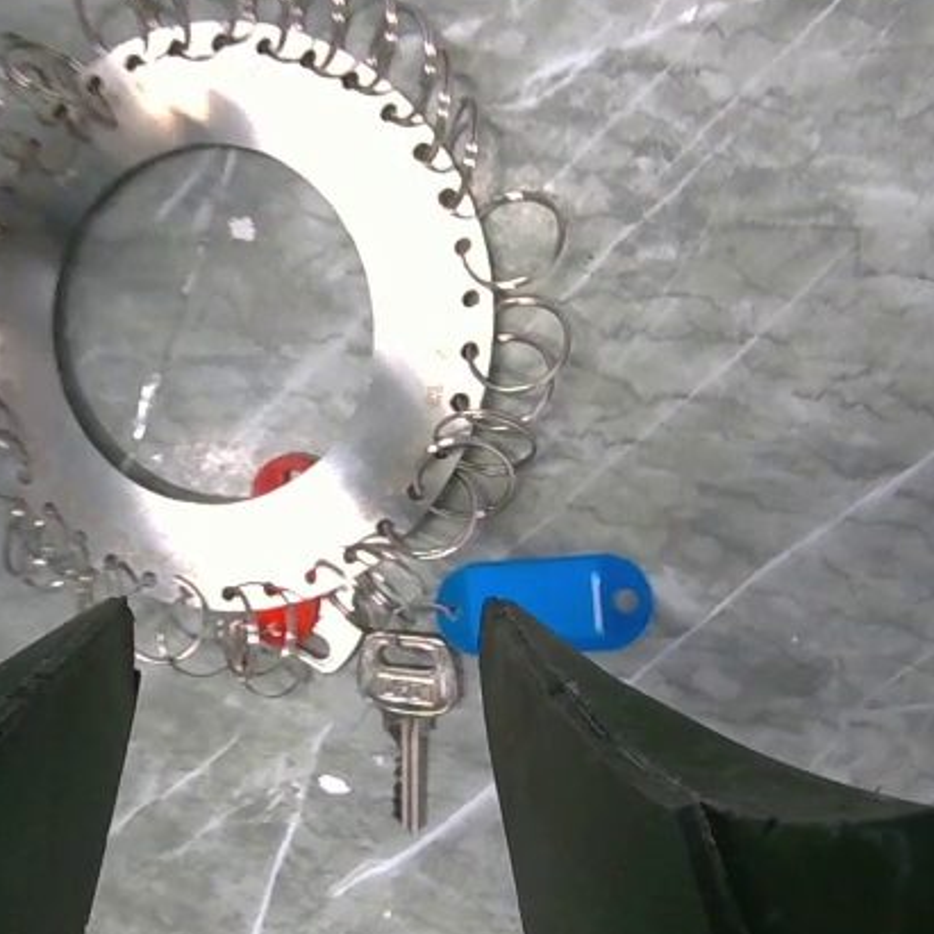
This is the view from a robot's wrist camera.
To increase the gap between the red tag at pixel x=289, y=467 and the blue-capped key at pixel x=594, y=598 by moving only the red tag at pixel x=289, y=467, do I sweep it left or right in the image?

left

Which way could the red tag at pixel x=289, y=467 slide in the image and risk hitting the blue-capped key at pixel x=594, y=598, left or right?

right

